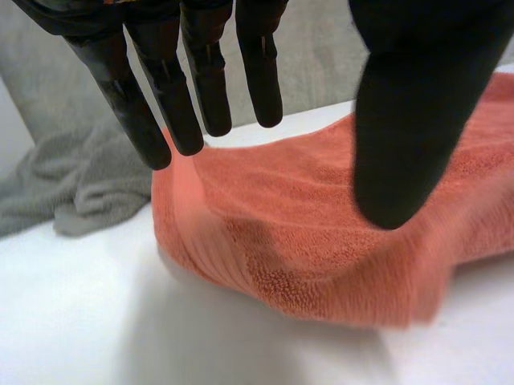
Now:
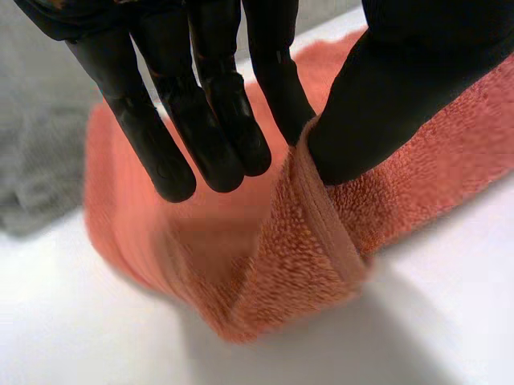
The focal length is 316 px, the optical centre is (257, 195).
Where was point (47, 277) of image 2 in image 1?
[93, 283]
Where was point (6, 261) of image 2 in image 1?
[53, 257]
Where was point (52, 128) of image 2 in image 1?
[119, 144]
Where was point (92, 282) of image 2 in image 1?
[138, 299]
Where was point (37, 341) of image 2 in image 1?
[81, 344]
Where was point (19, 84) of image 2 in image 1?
[90, 95]
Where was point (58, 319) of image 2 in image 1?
[102, 327]
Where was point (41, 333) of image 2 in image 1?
[85, 337]
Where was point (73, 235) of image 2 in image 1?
[120, 247]
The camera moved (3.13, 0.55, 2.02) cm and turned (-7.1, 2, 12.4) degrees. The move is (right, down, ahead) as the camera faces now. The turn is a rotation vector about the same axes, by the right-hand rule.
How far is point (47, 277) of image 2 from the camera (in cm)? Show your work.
In image 1: (93, 283)
Lens distortion: small
Corrected for the turn = (93, 283) rotated by (7.1, -2, -12.4) degrees = (103, 277)
Parallax in x = 103 − 47 = 56 px
Pixels from centre = 103 − 257 = -154 px
Depth = (focal length × move right − pixels from centre × move ahead) ÷ parallax = (316 × 3.13 − (-154) × 2.02) ÷ 56 = (989.08 − (-311.08)) ÷ 56 = 1300.16 ÷ 56 = 23.2 cm
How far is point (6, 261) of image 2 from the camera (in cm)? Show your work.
In image 1: (53, 257)
Lens distortion: small
Corrected for the turn = (53, 257) rotated by (7.1, -2, -12.4) degrees = (56, 261)
Parallax in x = 56 − 6 = 50 px
Pixels from centre = 56 − 257 = -201 px
Depth = (focal length × move right − pixels from centre × move ahead) ÷ parallax = (316 × 3.13 − (-201) × 2.02) ÷ 50 = (989.08 − (-406.02)) ÷ 50 = 1395.1 ÷ 50 = 27.9 cm
